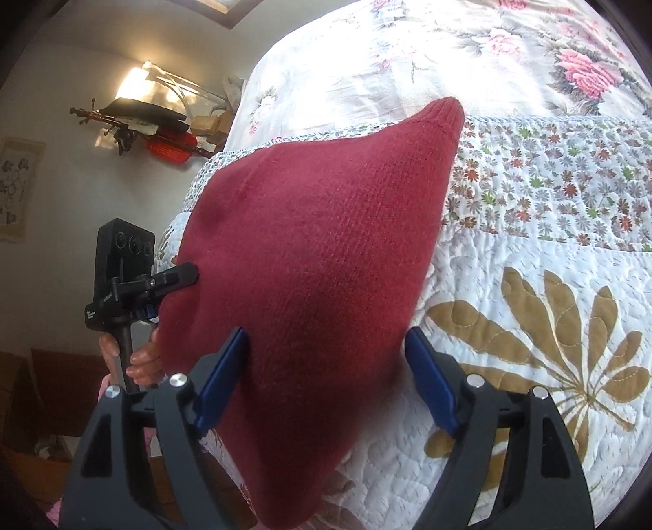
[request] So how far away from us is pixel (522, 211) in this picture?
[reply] 15.1 cm.
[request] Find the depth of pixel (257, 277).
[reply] 12.9 cm.
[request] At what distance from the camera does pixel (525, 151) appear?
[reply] 16.5 cm.
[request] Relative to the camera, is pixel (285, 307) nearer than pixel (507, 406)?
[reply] Nope.
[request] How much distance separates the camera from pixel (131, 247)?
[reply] 21.7 cm.
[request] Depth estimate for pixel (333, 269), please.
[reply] 10.9 cm.
